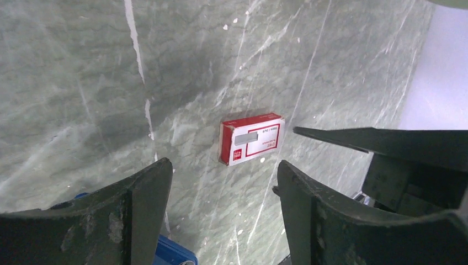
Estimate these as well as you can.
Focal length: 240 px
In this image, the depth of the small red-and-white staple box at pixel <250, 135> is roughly 21.6 centimetres.
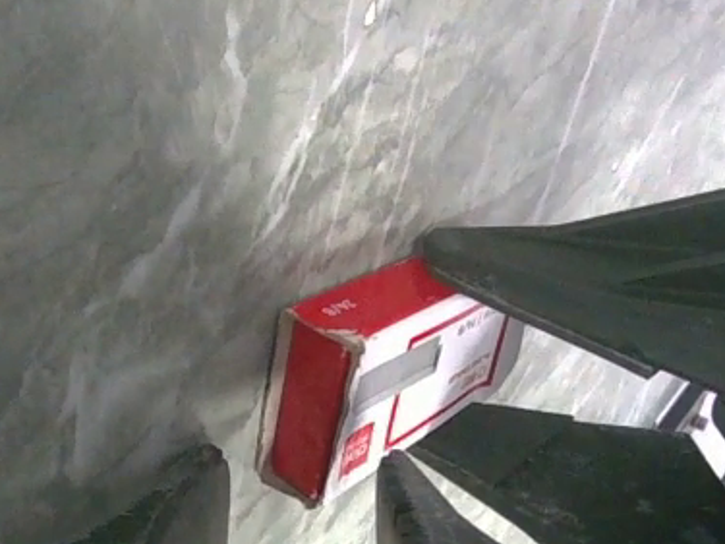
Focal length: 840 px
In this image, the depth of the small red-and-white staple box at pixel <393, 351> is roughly 15.3 centimetres.
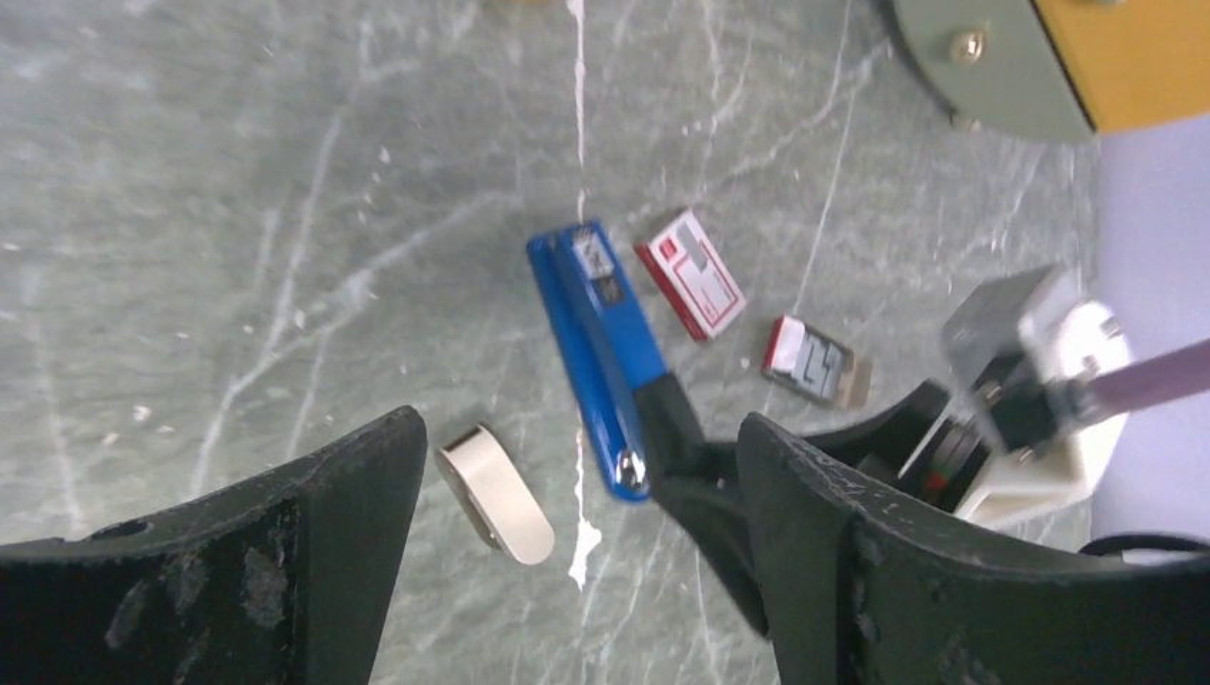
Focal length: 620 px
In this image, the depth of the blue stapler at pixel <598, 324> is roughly 28.4 centimetres.
